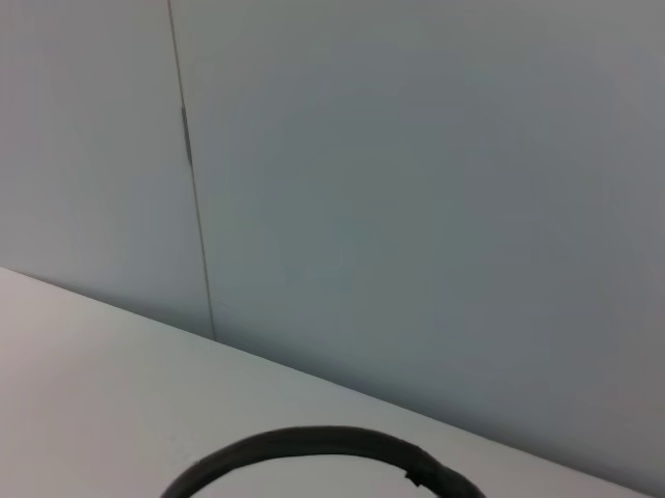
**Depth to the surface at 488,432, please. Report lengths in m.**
0.433 m

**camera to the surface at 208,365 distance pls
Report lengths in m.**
0.515 m

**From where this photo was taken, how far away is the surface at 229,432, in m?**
0.428 m

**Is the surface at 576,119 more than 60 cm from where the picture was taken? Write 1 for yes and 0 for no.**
0

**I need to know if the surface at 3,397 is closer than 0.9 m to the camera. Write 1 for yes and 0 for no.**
1

